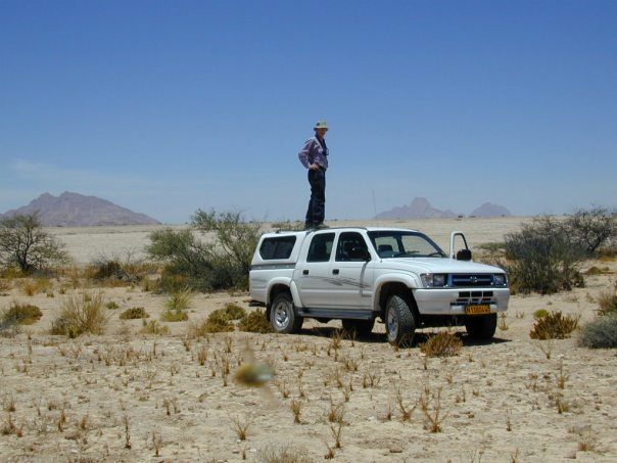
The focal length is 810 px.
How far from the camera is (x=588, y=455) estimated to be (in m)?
6.68

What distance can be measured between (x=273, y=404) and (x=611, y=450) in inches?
138

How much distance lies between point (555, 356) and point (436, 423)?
13.5 feet

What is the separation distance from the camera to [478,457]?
22.1 ft

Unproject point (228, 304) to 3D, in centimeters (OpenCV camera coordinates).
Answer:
(-217, 196, 2197)

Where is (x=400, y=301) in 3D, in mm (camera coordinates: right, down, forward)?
(1393, 1047, 12258)

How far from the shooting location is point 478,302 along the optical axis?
12258mm

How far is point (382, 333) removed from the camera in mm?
15141

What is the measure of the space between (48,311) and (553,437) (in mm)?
17319

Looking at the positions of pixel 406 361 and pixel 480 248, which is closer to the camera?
pixel 406 361

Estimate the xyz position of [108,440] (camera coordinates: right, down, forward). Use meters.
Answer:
(-1.84, 1.92, 7.50)

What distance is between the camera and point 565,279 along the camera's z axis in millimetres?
23078

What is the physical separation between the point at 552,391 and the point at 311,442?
3.06 meters

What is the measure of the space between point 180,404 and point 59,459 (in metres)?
2.08

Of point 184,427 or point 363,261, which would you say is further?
point 363,261

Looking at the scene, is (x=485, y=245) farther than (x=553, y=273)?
Yes

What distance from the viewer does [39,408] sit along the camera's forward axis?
8695mm

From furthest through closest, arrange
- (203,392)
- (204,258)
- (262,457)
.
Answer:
1. (204,258)
2. (203,392)
3. (262,457)

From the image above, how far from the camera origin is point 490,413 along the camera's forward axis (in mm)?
8148

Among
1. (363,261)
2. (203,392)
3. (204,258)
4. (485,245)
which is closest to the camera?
(203,392)

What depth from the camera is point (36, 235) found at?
36.3m

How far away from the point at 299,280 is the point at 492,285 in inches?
139

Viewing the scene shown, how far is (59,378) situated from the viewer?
10.4 metres
